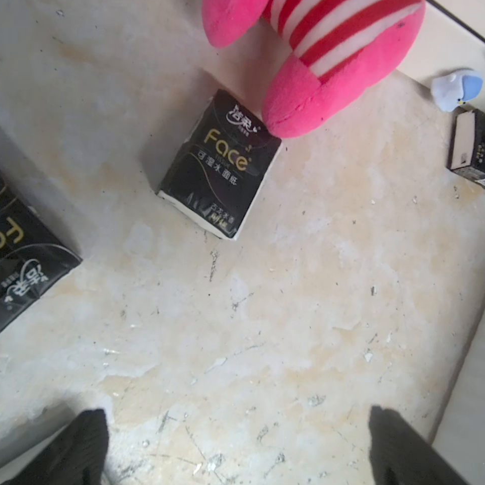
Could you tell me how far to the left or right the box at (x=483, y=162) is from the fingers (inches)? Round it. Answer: 8 in to the right
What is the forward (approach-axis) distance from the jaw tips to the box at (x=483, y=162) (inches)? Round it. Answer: about 8 in
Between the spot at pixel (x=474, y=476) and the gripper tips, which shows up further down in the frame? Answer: the spot at pixel (x=474, y=476)
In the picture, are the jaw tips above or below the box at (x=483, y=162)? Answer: below
